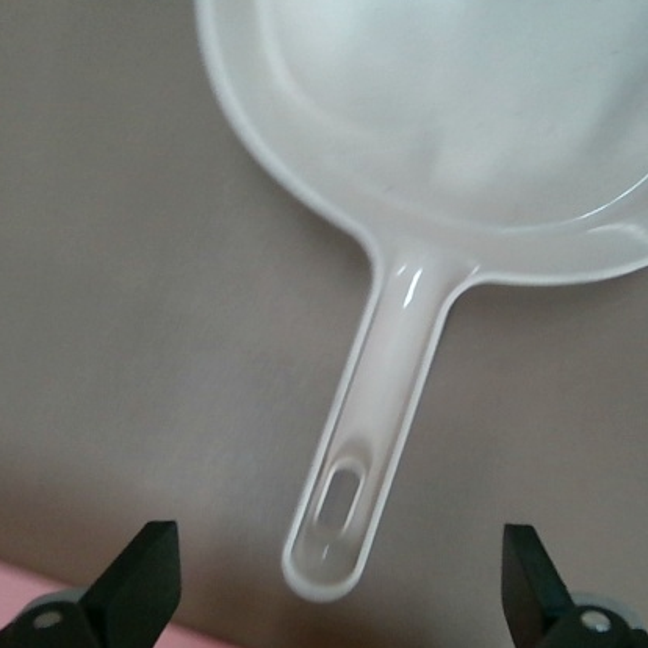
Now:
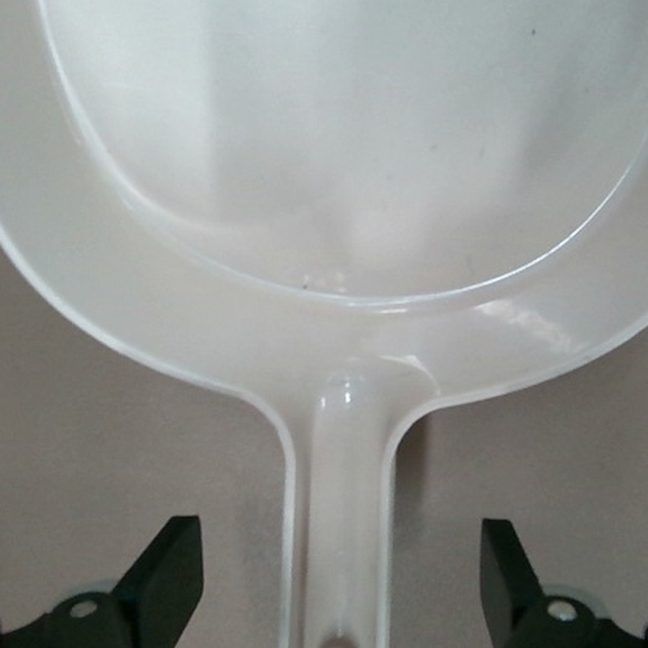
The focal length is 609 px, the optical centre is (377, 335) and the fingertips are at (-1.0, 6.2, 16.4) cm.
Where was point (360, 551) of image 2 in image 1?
[397, 380]
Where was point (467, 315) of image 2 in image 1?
[509, 240]
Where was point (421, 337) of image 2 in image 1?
[474, 242]
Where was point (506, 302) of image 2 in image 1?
[538, 243]
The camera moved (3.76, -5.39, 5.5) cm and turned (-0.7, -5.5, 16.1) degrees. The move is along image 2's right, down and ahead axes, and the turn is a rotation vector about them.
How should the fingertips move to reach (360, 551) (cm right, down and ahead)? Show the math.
Match in image 1: (397, 380)
Lens distortion: small
Corrected for the turn = (397, 380) rotated by (0.7, 5.5, -16.1) degrees = (466, 357)
Parallax in y = 357 - 551 = -194 px
Pixels from centre = 357 - 335 = 22 px
Depth = (focal length * move down - pixels from centre * move ahead) / parallax = (609 * (-5.39) - 22 * 5.5) / (-194) = (-3282.51 - 121) / (-194) = -3403.51 / (-194) = 17.5 cm
Right of the camera = (x - centre x) * depth / focal length = (360 - 377) * 17.5 / 609 = -0.5 cm
Down from the camera = (y - centre y) * depth / focal length = (551 - 335) * 17.5 / 609 = 6.2 cm
From the fingertips = (right, down, depth) - fingertips = (-0.5, 6.2, 17.5) - (-1.0, 6.2, 16.4) = (0.5, 0.0, 1.1) cm
Between the fingers? maybe
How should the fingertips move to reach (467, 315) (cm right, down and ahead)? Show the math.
Match in image 1: (509, 240)
Lens distortion: small
Corrected for the turn = (509, 240) rotated by (0.7, 5.5, -16.1) degrees = (537, 188)
Parallax in y = 188 - 315 = -127 px
Pixels from centre = 188 - 335 = -147 px
Depth = (focal length * move down - pixels from centre * move ahead) / parallax = (609 * (-5.39) - (-147) * 5.5) / (-127) = (-3282.51 - (-808.5)) / (-127) = -2474.01 / (-127) = 19.5 cm
Right of the camera = (x - centre x) * depth / focal length = (467 - 377) * 19.5 / 609 = 2.9 cm
Down from the camera = (y - centre y) * depth / focal length = (315 - 335) * 19.5 / 609 = -0.6 cm
From the fingertips = (right, down, depth) - fingertips = (2.9, -0.6, 19.5) - (-1.0, 6.2, 16.4) = (3.9, -6.8, 3.1) cm
Between the fingers? no
